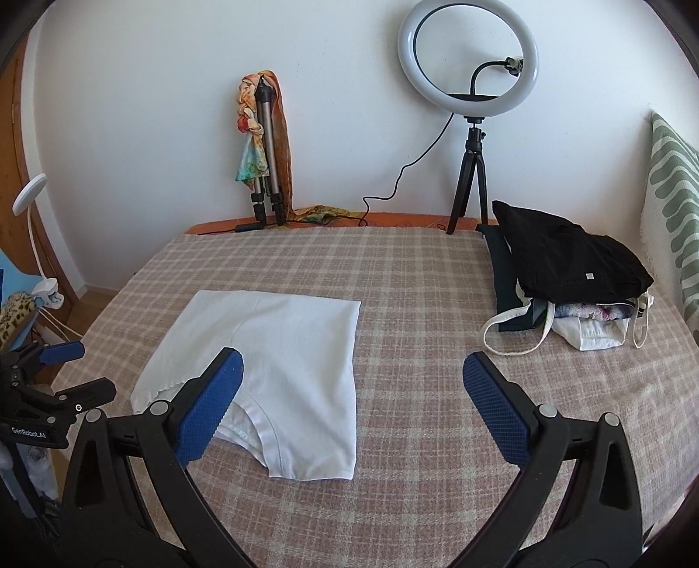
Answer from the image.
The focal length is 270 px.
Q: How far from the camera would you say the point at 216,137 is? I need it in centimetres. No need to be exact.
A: 51
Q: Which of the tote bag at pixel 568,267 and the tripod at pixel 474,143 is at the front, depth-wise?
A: tote bag
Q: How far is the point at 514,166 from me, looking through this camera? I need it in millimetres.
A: 457
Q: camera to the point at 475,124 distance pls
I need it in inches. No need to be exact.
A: 17
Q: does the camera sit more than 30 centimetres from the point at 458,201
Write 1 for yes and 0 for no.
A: 1
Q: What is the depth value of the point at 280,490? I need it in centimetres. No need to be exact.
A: 16
